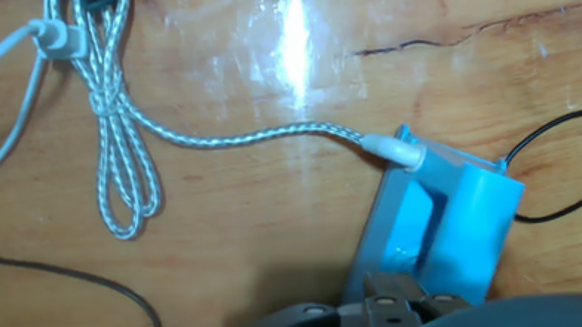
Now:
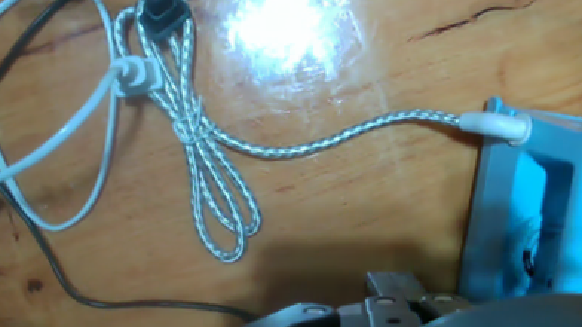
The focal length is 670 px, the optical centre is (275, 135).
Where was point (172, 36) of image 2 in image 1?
[107, 10]
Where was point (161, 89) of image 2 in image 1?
[84, 59]
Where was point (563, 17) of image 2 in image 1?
[486, 61]
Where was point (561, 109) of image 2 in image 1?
[468, 148]
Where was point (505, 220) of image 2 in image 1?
[386, 243]
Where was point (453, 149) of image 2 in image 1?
[359, 168]
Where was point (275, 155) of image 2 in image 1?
[186, 143]
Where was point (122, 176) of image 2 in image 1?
[37, 137]
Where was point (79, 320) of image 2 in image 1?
out of view
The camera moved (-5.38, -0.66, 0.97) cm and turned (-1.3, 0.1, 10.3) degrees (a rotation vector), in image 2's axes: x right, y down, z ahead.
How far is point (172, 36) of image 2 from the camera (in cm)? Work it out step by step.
Match in image 1: (107, 10)
Lens distortion: small
Without the rotation = (107, 10) rotated by (1.3, -0.1, -10.3) degrees = (84, 27)
Shift in x = 84 - 172 = -88 px
Pixels from centre = 84 - 275 = -191 px
Depth = (focal length * move right - pixels from centre * move ahead) / shift = (670 * (-5.38) - (-191) * 0.97) / (-88) = (-3604.6 - (-185.27)) / (-88) = -3419.33 / (-88) = 38.9 cm
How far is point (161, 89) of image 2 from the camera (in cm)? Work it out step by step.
Match in image 1: (84, 59)
Lens distortion: small
Without the rotation = (84, 59) rotated by (1.3, -0.1, -10.3) degrees = (70, 79)
Shift in x = 70 - 161 = -91 px
Pixels from centre = 70 - 275 = -205 px
Depth = (focal length * move right - pixels from centre * move ahead) / shift = (670 * (-5.38) - (-205) * 0.97) / (-91) = (-3604.6 - (-198.85)) / (-91) = -3405.75 / (-91) = 37.4 cm
